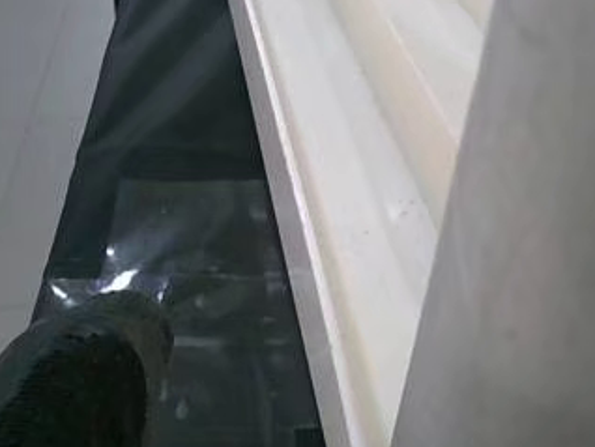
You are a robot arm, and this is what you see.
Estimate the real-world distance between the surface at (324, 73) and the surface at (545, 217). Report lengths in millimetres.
Straight line: 269 millimetres.

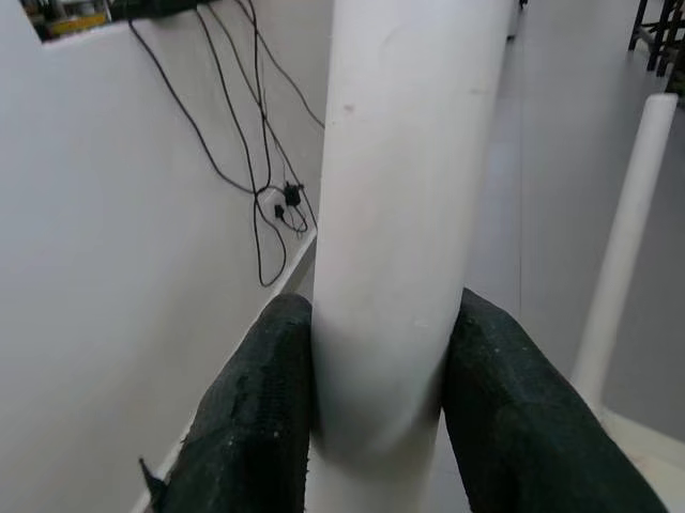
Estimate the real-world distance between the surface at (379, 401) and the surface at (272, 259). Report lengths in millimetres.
Straight line: 1127 millimetres.

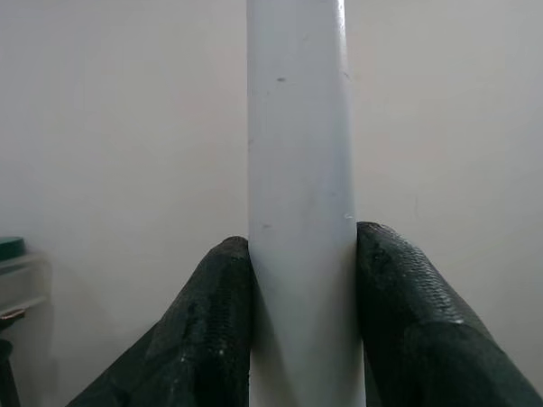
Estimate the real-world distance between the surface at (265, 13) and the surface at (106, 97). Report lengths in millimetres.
Straight line: 845 millimetres.

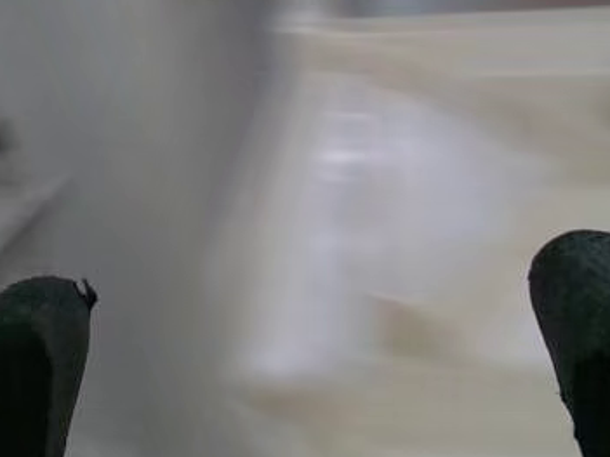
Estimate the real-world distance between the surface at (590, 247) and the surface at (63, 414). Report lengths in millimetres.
Straight line: 71 millimetres.

